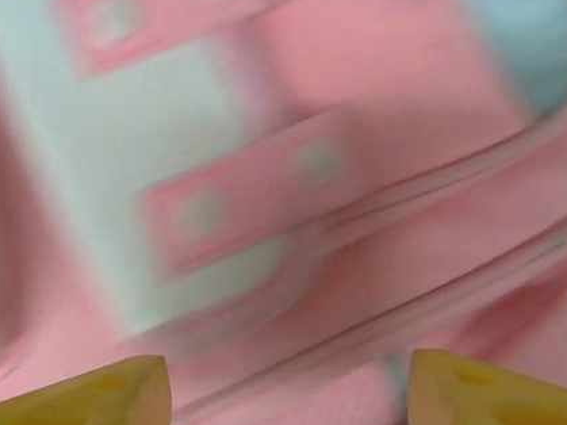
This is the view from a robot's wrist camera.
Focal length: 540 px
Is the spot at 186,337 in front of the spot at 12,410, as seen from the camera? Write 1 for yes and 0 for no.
0
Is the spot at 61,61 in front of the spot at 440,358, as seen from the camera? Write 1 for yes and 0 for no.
0
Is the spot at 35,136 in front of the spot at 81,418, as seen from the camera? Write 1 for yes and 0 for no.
0
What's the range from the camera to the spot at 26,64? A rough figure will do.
135 mm.
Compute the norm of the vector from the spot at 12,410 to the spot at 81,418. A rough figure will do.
10 mm.
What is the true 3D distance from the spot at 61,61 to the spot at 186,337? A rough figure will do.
78 mm.
